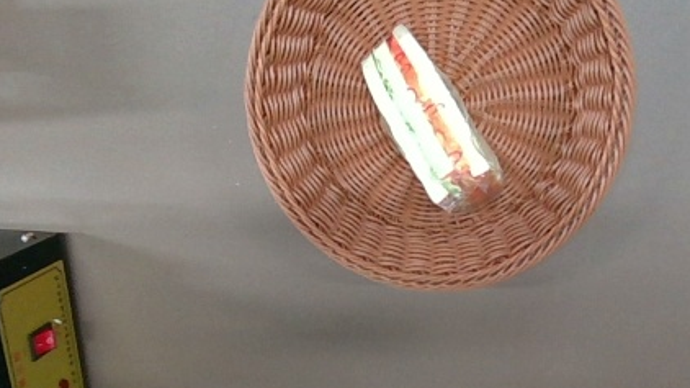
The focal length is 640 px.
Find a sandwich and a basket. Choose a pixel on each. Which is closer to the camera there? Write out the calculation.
Sandwich: at (429, 135), depth ≈ 44.3 cm
Basket: at (308, 167), depth ≈ 53.5 cm
Depths: 44.3 < 53.5
Answer: sandwich
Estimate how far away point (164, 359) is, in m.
0.638
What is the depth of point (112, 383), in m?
0.652
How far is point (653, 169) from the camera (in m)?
0.541
